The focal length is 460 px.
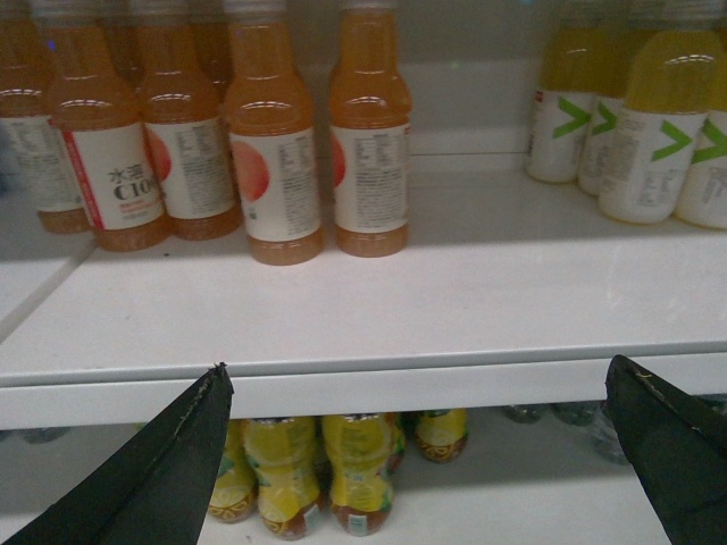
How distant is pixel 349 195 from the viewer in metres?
0.358

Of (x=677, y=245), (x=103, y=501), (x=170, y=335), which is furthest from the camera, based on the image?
(x=677, y=245)

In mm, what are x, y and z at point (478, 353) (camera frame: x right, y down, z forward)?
(63, 42, 280)

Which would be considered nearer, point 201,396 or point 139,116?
point 201,396

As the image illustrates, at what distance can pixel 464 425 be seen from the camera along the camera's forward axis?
0.525m

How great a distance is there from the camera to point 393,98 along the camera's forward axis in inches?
13.00

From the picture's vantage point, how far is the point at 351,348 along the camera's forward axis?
28.6cm

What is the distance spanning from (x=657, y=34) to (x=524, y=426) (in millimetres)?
452

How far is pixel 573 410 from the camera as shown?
23.35 inches

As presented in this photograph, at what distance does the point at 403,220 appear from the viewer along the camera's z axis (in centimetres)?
38.2

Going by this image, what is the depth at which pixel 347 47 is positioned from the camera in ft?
1.050

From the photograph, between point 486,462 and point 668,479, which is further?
point 486,462

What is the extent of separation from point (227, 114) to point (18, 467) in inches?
20.66

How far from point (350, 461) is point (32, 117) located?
0.393 meters

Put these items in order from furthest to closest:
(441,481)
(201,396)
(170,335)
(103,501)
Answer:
(441,481) > (170,335) > (201,396) > (103,501)

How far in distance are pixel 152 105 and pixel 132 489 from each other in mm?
367

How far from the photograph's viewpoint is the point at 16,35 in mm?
354

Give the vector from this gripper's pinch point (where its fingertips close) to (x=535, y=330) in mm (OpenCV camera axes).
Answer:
(95, 7, 196)

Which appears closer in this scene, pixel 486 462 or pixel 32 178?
pixel 32 178

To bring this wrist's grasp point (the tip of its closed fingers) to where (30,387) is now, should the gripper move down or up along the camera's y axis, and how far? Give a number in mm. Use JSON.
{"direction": "down", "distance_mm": 38}

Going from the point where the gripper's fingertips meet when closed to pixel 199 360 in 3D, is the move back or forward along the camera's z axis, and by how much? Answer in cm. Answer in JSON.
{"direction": "forward", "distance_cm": 17.7}

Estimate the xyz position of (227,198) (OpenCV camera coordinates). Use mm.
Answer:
(-134, -80, 413)

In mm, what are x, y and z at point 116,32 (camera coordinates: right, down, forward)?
(-199, -196, 347)

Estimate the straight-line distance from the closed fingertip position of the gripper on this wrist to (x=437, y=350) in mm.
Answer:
184

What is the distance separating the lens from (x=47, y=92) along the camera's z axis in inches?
13.62

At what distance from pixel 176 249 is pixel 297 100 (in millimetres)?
173

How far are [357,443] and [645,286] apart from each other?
261 millimetres
